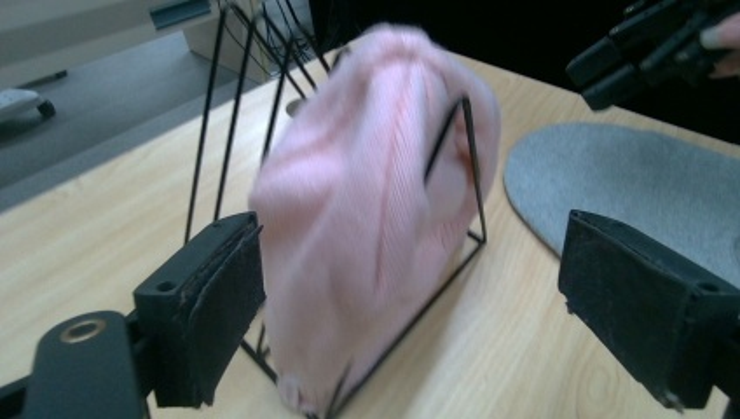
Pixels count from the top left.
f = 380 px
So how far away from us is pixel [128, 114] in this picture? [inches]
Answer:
around 58.5 in
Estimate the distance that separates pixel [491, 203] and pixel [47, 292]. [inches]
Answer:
around 14.6 in
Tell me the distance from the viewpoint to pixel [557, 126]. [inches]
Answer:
around 17.0 in
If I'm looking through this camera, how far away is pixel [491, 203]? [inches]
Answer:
around 14.0 in
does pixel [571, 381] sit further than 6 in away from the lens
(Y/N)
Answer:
Y
